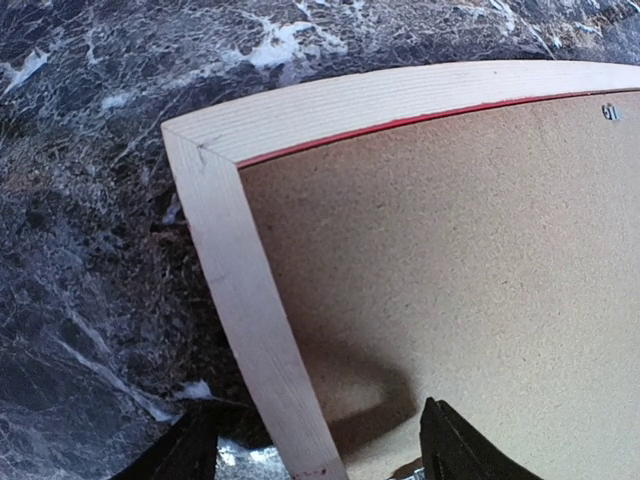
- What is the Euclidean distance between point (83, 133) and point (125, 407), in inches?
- Roughly 3.4 in in a straight line.
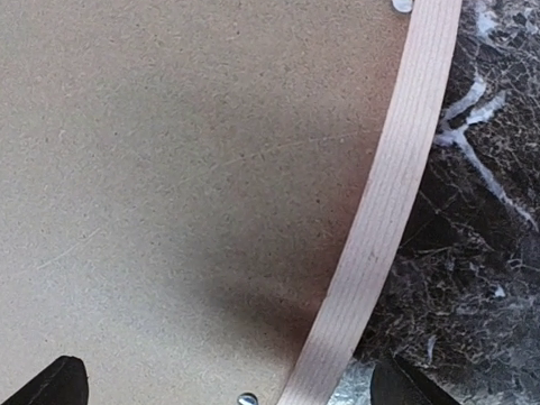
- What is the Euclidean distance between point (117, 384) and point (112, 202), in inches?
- Roughly 3.0 in in a straight line.
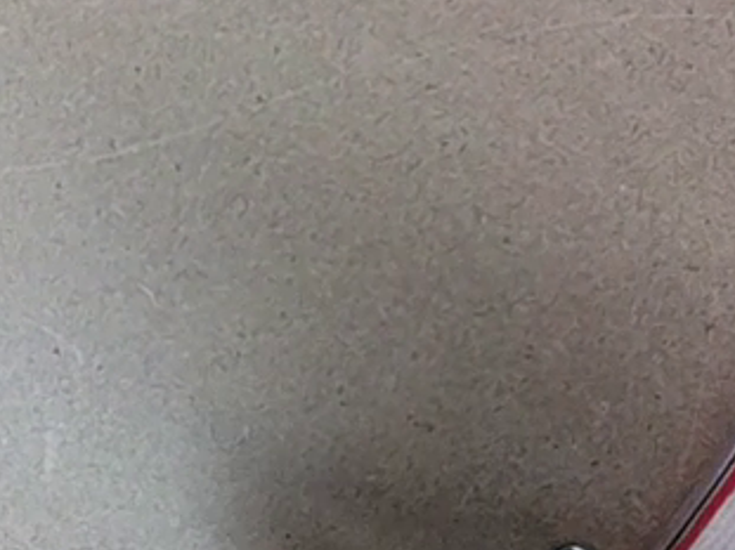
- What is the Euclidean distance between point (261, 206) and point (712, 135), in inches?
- Roughly 3.0 in in a straight line.
